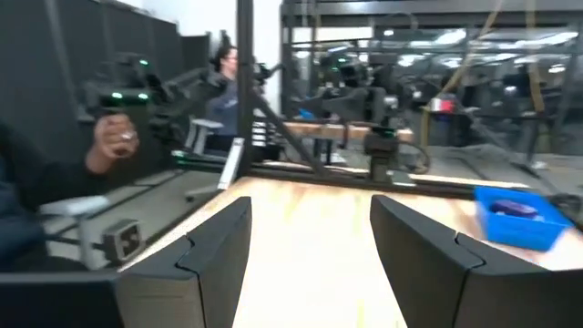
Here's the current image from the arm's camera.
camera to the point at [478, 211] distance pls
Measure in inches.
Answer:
Depth: 23.3in.
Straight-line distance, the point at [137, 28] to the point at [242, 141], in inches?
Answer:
Somewhere around 110.2in.
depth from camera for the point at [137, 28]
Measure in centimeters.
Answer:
Maybe 288.4cm.
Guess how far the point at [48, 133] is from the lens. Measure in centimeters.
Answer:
I'd estimate 204.3cm.
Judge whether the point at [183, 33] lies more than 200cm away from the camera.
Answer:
yes
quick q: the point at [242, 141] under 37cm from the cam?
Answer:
no
